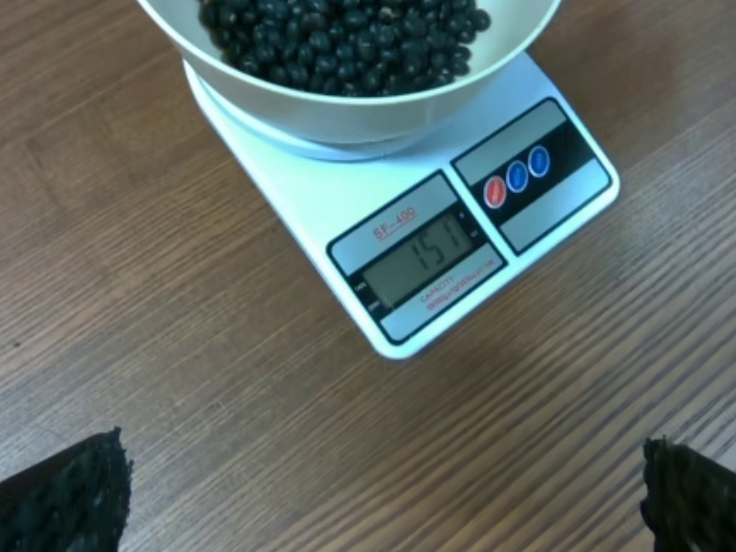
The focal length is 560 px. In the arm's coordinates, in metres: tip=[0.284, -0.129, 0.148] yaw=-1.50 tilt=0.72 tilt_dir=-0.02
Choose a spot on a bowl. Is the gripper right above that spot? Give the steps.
Bowl: at (334, 120)
Going straight down, the gripper lands at: (366, 438)
Offset right in the picture ≈ -0.017 m
Offset up in the picture ≈ 0.105 m
Picture right, in the arm's axes = (cos(yaw), sin(yaw)) = (cos(-1.50), sin(-1.50)) = (0.071, -0.997)
Picture up, in the arm's axes = (-sin(yaw), cos(yaw)) = (0.997, 0.071)
Move = offset right · picture right + offset up · picture up = -0.017 · (0.071, -0.997) + 0.105 · (0.997, 0.071) = (0.103, 0.024) m
Target = tip + move = (0.284, -0.129) + (0.103, 0.024) = (0.387, -0.105) m
Distance to move = √(0.103² + 0.024²) = 0.106 m
Lined up (within 0.02 m)? 0.106 ≥ 0.02, so no
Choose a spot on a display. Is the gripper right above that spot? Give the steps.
Display: at (440, 244)
Going straight down, the gripper lands at: (366, 438)
Offset right in the picture ≈ 0.031 m
Offset up in the picture ≈ 0.086 m
Picture right, in the arm's axes = (cos(yaw), sin(yaw)) = (cos(-1.50), sin(-1.50)) = (0.071, -0.997)
Picture up, in the arm's axes = (-sin(yaw), cos(yaw)) = (0.997, 0.071)
Move = offset right · picture right + offset up · picture up = 0.031 · (0.071, -0.997) + 0.086 · (0.997, 0.071) = (0.088, -0.025) m
Target = tip + move = (0.284, -0.129) + (0.088, -0.025) = (0.372, -0.154) m
Distance to move = √(0.088² + (-0.025)²) = 0.091 m
Lined up (within 0.02 m)? 0.091 ≥ 0.02, so no
